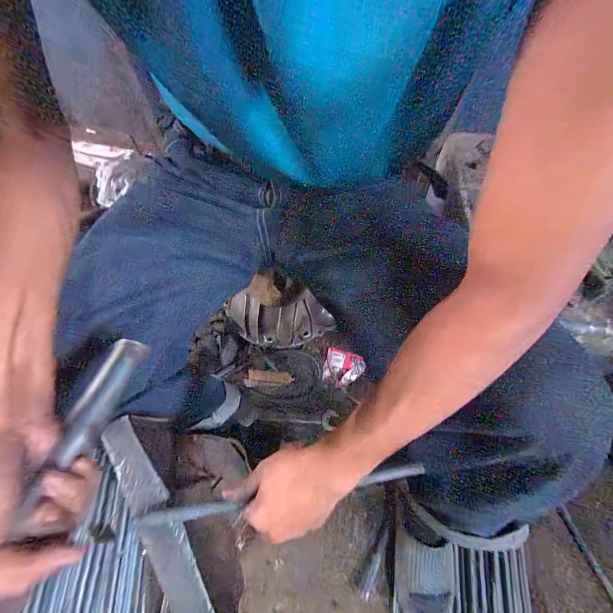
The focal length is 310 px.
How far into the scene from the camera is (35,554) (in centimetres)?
16.7

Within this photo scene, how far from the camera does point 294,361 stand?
32.29 inches

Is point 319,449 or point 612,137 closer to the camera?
point 612,137

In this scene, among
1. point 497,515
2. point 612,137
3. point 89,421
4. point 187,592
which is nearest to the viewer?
point 612,137

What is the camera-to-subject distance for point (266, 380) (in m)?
0.79

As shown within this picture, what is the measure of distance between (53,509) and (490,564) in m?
0.75

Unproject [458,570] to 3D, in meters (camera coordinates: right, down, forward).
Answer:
(0.290, 0.505, 0.586)

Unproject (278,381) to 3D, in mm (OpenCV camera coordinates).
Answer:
(-73, 195, 795)

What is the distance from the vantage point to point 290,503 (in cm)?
29.4

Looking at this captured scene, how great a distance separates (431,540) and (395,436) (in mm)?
434

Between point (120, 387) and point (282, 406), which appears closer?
point (120, 387)

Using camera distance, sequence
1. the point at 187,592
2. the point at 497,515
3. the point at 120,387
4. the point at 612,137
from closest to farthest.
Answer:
the point at 612,137
the point at 120,387
the point at 187,592
the point at 497,515

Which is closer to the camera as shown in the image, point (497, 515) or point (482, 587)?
point (497, 515)

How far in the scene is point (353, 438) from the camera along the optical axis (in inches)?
10.81

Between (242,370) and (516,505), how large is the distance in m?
0.59

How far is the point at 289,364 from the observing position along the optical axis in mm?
818

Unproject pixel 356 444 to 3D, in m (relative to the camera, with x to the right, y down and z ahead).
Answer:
(0.044, 0.122, 0.271)

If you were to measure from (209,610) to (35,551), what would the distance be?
24.9cm

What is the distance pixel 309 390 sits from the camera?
0.79m

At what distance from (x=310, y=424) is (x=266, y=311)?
0.30m

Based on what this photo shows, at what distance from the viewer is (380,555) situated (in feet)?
1.97

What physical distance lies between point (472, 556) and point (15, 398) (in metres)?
0.77

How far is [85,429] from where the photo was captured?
0.745 ft
